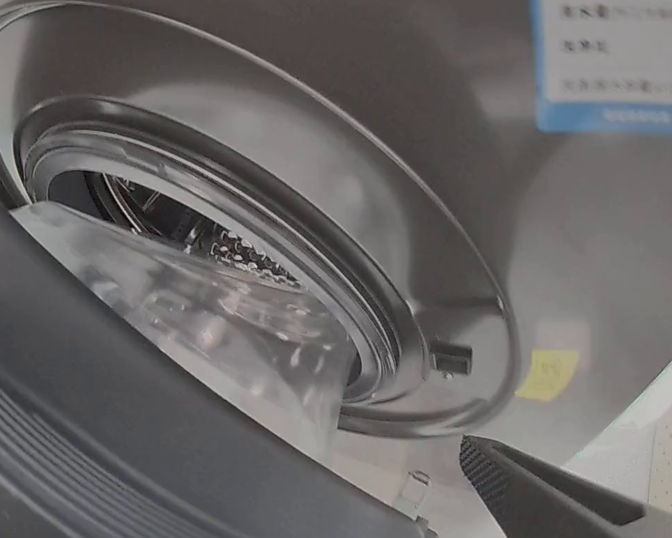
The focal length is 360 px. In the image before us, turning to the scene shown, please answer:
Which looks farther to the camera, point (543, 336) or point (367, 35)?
point (543, 336)

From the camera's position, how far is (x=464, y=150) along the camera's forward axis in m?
0.08

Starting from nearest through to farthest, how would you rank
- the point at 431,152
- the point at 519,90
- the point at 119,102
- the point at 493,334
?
the point at 519,90
the point at 431,152
the point at 119,102
the point at 493,334

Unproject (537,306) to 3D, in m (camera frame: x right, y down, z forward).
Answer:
(0.069, 0.013, 0.117)

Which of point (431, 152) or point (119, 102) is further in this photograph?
point (119, 102)

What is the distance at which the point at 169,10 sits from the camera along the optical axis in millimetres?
72

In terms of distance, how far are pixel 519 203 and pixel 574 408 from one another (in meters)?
0.14

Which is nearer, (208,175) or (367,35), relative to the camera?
(367,35)

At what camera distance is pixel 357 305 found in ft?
0.54

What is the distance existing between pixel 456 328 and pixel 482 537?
0.52 m

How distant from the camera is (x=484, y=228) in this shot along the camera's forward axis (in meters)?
0.10

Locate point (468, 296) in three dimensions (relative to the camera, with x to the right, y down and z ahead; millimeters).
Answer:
(48, 10, 129)

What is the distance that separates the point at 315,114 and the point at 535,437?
238 millimetres

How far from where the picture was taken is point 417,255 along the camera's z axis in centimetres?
12.2

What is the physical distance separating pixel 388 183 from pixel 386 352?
0.12 metres

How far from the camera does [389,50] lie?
68 millimetres

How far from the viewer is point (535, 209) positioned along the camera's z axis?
88 millimetres

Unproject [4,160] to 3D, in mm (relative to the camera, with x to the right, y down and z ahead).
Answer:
(-236, -78, 189)

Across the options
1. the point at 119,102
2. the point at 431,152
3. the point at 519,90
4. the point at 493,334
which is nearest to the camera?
the point at 519,90

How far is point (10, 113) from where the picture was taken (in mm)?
140

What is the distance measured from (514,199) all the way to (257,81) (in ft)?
0.24

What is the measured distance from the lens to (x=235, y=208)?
0.461 ft

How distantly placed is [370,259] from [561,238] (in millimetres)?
67
